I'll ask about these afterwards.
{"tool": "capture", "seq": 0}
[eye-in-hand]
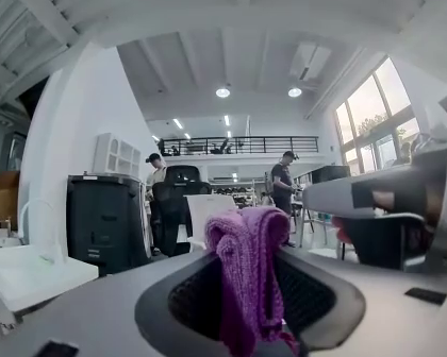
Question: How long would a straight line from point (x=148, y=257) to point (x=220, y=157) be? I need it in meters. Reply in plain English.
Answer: The estimated distance from point (x=220, y=157) to point (x=148, y=257) is 5.70 metres.

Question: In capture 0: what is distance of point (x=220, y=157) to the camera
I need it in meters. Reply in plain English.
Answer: The photo places point (x=220, y=157) at a depth of 6.91 metres.

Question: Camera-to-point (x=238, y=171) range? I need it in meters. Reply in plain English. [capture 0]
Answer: The distance between the lens and point (x=238, y=171) is 7.25 metres.

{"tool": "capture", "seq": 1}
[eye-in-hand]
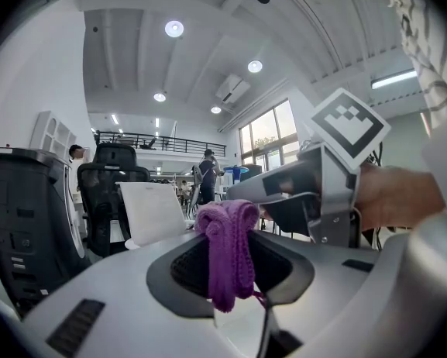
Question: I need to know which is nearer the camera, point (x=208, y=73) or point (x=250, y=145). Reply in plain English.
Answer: Looking at point (x=208, y=73) and point (x=250, y=145), the camera sits closer to point (x=208, y=73).

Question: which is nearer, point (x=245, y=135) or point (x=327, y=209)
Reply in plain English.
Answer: Of point (x=245, y=135) and point (x=327, y=209), the camera is closer to point (x=327, y=209).

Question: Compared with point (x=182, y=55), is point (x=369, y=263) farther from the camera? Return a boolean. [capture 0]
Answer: False

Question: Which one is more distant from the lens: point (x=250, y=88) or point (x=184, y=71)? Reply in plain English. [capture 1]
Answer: Comparing point (x=250, y=88) with point (x=184, y=71), the object at greater depth is point (x=250, y=88).

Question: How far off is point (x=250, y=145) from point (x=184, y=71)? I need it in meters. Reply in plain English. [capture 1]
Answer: The vector from point (x=184, y=71) to point (x=250, y=145) has a length of 4.86 metres.

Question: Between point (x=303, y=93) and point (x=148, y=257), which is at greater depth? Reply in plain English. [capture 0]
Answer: Of point (x=303, y=93) and point (x=148, y=257), the one sitting further away is point (x=303, y=93).

